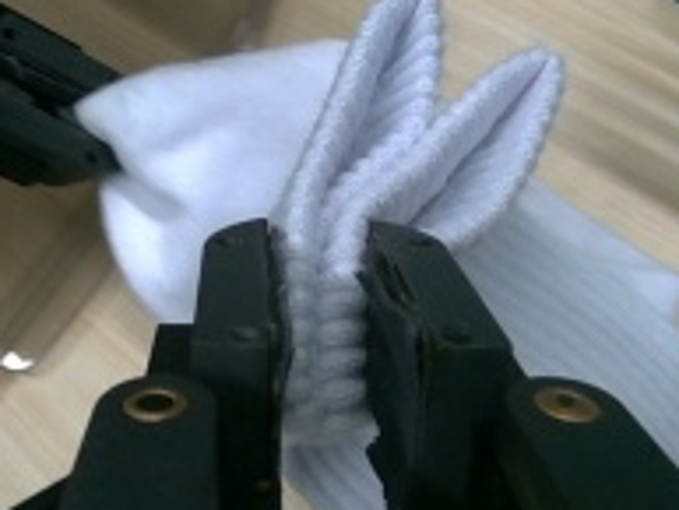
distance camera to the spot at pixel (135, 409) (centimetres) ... 6.9
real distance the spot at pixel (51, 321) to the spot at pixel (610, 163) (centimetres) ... 14.7
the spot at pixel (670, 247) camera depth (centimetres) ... 18.2
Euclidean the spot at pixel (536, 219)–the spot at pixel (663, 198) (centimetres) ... 3.0
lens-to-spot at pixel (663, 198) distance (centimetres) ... 18.5
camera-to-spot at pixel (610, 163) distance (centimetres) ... 18.9
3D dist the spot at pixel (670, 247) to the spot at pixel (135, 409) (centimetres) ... 14.7
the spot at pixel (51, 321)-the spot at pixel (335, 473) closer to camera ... spot at pixel (335, 473)
